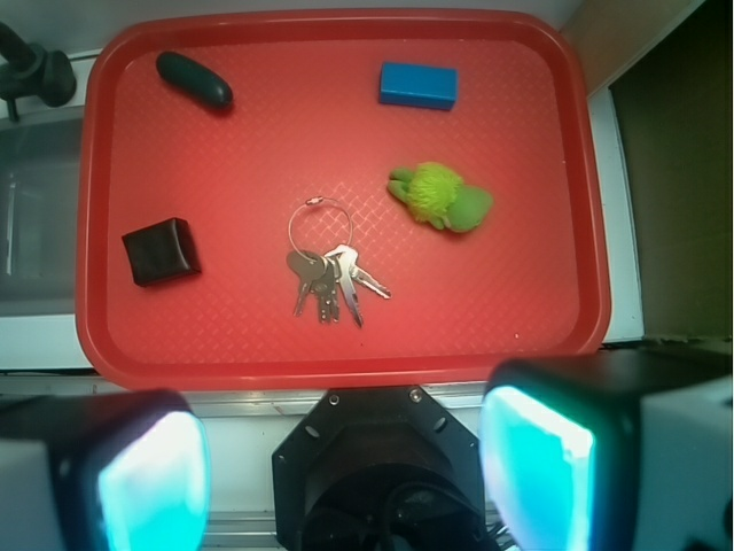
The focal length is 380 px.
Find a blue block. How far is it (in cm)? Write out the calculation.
Position in the image: (419, 86)
Edge pixels: (381, 82), (457, 90)
Size in pixels = √((457 - 381)² + (90 - 82)²) = 76 px
Physical size ≈ 6.1 cm
Distance = focal length × physical size / size in pixels = 380 × 6.1 / 76 = 30.5 cm
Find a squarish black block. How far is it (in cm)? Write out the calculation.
Position in the image: (159, 250)
Edge pixels: (130, 260), (193, 243)
Size in pixels = √((193 - 130)² + (260 - 243)²) = 65 px
Physical size ≈ 4.8 cm
Distance = focal length × physical size / size in pixels = 380 × 4.8 / 65 = 28.1 cm
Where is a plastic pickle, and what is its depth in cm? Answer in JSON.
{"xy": [194, 79], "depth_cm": 28.5}
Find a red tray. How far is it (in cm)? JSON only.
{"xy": [344, 349], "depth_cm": 28.8}
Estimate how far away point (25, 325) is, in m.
0.290
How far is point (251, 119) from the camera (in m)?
0.303
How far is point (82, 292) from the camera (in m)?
0.277
